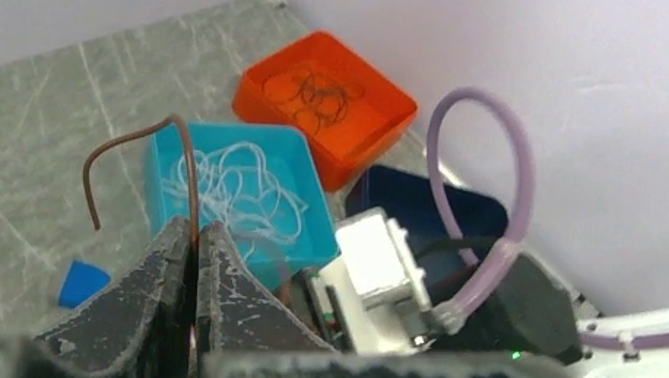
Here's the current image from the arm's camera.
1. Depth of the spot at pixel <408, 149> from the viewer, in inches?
Approx. 35.3 inches
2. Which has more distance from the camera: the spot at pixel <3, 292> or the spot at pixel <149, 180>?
The spot at pixel <149, 180>
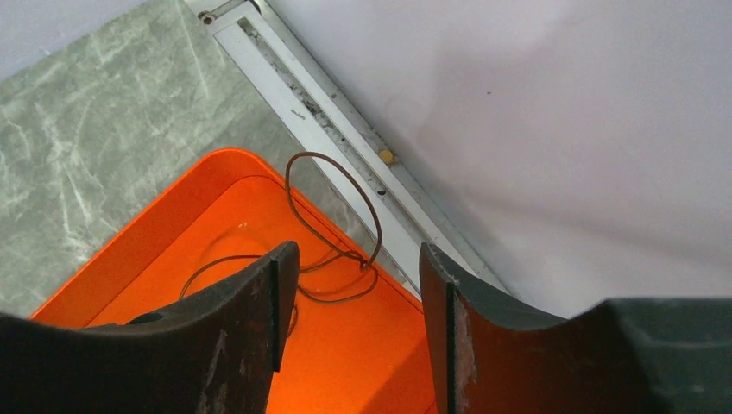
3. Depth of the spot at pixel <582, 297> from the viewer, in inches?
Approx. 8.0 inches
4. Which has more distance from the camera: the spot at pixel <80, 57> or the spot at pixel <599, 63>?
The spot at pixel <80, 57>
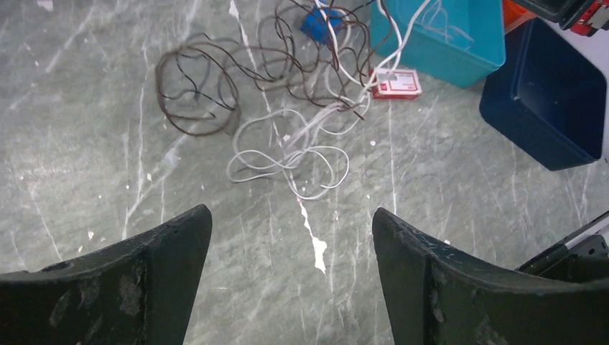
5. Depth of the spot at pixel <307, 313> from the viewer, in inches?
Approx. 12.3 inches
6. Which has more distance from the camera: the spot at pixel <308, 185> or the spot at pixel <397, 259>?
The spot at pixel <308, 185>
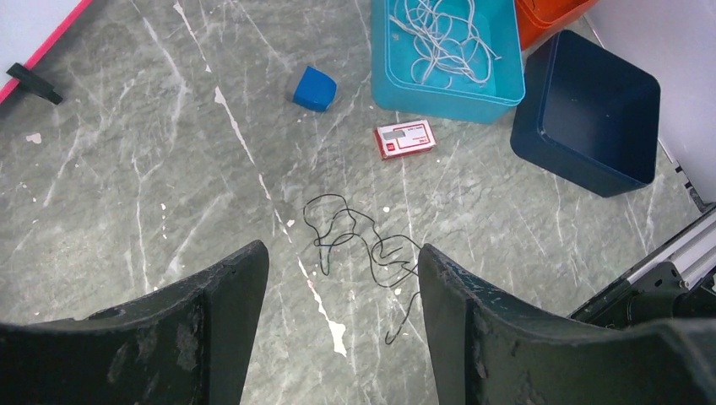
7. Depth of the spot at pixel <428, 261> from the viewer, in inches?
Approx. 5.0 inches
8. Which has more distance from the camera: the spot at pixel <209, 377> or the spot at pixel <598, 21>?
The spot at pixel <598, 21>
